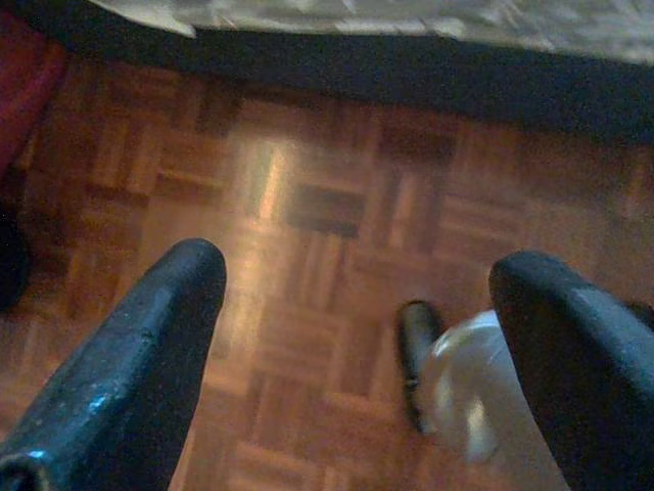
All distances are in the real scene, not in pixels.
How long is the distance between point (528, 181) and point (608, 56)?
0.255 metres

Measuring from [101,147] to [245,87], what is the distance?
28.1 cm

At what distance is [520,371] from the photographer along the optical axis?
0.297 feet

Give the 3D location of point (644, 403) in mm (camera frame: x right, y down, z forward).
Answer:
(44, 22, 56)

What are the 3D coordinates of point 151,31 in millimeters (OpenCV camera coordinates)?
(-226, -275, 520)

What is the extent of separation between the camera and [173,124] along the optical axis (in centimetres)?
70.7

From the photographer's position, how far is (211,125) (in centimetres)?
69.9

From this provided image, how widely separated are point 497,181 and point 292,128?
1.123 feet

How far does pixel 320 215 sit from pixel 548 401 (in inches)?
23.90

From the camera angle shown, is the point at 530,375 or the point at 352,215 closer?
the point at 530,375

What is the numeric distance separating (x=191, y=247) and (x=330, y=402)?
62.0 cm

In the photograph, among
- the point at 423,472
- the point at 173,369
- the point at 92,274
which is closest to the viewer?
the point at 173,369

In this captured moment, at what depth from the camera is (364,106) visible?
673 mm

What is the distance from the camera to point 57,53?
0.675 metres

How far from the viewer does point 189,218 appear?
2.309 ft

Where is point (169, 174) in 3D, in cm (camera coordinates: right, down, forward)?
(-27.6, -12.5, 70.8)

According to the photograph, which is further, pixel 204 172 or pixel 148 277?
pixel 204 172

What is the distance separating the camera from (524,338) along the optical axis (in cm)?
8.8

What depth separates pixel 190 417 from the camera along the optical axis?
8.2cm

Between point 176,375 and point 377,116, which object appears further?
point 377,116

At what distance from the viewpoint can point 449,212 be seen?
2.160 ft

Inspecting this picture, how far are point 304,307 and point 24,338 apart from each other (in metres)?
0.526

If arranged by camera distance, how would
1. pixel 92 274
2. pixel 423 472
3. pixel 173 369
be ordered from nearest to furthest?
pixel 173 369 < pixel 423 472 < pixel 92 274
